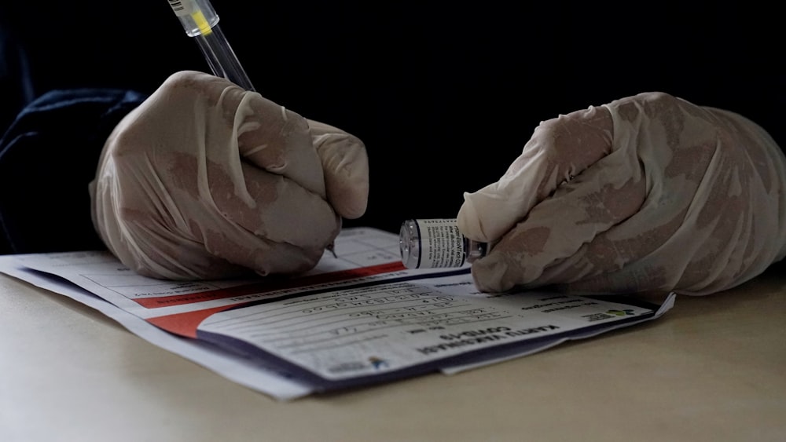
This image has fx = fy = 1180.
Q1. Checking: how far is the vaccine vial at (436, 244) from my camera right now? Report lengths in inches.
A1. 18.3 inches

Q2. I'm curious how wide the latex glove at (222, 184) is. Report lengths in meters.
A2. 0.108 meters

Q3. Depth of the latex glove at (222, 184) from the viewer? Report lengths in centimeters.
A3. 45.4 centimeters

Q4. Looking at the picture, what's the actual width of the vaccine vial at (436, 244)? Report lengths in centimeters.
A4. 2.0 centimeters

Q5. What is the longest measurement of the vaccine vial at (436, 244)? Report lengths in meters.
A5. 0.036 meters

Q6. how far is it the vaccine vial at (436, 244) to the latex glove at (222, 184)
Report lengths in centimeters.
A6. 8.7 centimeters

